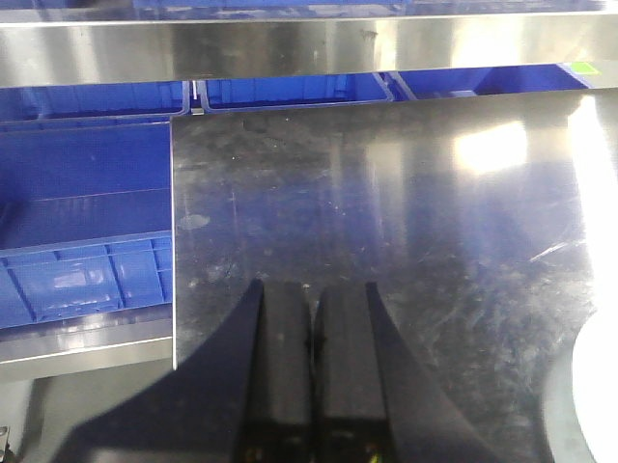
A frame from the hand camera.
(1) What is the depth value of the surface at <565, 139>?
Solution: 52.4 centimeters
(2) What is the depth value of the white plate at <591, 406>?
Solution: 29.3 centimeters
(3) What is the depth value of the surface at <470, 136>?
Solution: 51.3 centimeters
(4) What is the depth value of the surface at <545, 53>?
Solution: 51.2 centimeters
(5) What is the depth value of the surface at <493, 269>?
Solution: 37.6 centimeters
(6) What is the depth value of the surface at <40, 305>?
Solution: 74.4 centimeters
